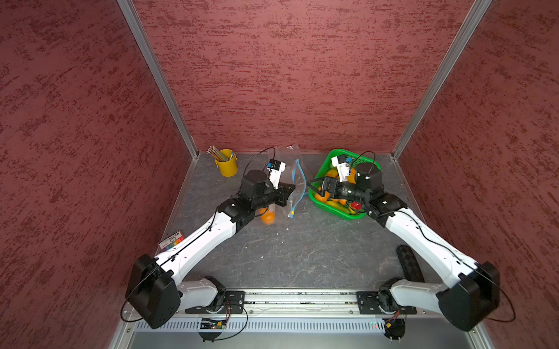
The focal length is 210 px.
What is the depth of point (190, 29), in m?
0.78
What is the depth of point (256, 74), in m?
0.90
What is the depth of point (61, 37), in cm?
52.3
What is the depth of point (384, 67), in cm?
87.9
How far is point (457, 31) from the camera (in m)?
0.79
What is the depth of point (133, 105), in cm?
77.1
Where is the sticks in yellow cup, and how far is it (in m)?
(212, 150), 0.998 m
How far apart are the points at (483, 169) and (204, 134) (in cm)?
123.2
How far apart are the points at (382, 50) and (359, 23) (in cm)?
14.1
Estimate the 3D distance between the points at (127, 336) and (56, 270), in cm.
35.7
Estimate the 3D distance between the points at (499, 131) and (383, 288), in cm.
62.3
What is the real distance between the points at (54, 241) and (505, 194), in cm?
124.8
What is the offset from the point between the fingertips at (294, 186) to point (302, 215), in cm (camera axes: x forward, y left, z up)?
22.0, -4.5, -14.8
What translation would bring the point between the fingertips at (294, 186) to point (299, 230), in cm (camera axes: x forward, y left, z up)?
17.5, -2.8, -20.6
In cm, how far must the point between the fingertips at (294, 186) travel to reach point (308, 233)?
28.1
